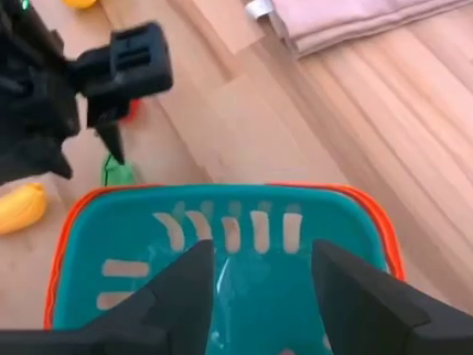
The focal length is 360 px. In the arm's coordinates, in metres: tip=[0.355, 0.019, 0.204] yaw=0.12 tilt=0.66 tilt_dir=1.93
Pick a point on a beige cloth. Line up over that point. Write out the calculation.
Beige cloth: pixel (321, 17)
Spot straight below the gripper: (290, 277)
Offset right in the image ~ 0.040 m
Offset up in the image ~ 0.250 m
Image right, in the arm's axes = (cos(yaw), sin(yaw)) = (cos(0.12), sin(0.12)) = (0.993, 0.120)
Image up, in the arm's axes = (-sin(yaw), cos(yaw)) = (-0.120, 0.993)
Move = offset right * image right + offset up * image up = 0.040 * (0.993, 0.120) + 0.250 * (-0.120, 0.993) = (0.010, 0.253) m
Target = tip + move = (0.355, 0.019) + (0.010, 0.253) = (0.365, 0.272) m
Length of the move = sqrt(0.010**2 + 0.253**2) = 0.253 m
Lined up before moving (within 0.02 m)? 0.253 >= 0.02, so no
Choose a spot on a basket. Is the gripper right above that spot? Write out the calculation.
Basket: pixel (135, 225)
Spot straight below the gripper: (290, 277)
Offset right in the image ~ -0.124 m
Offset up in the image ~ 0.040 m
Image right, in the arm's axes = (cos(yaw), sin(yaw)) = (cos(0.12), sin(0.12)) = (0.993, 0.120)
Image up, in the arm's axes = (-sin(yaw), cos(yaw)) = (-0.120, 0.993)
Move = offset right * image right + offset up * image up = -0.124 * (0.993, 0.120) + 0.040 * (-0.120, 0.993) = (-0.128, 0.025) m
Target = tip + move = (0.355, 0.019) + (-0.128, 0.025) = (0.227, 0.044) m
Length of the move = sqrt((-0.128)**2 + 0.025**2) = 0.130 m
Lined up (within 0.02 m)? 0.130 >= 0.02, so no
